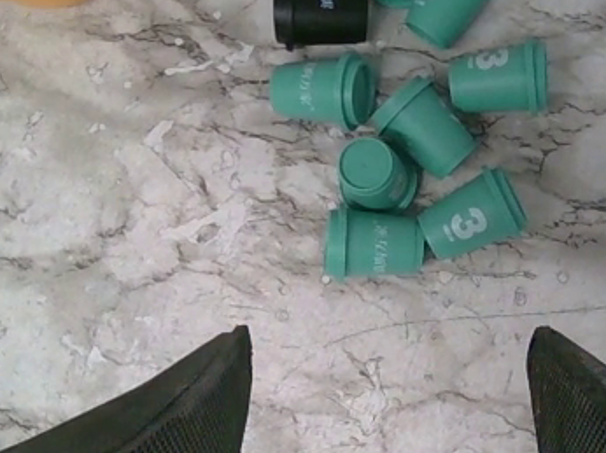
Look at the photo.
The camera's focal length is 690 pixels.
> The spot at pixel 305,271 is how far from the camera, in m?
Around 0.335m.
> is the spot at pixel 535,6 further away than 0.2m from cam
Yes.
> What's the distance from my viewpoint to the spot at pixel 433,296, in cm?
Around 32.0cm.
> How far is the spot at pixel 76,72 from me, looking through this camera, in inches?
Around 14.9in.
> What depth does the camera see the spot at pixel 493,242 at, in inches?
Around 11.9in.
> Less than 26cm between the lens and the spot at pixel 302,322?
No.
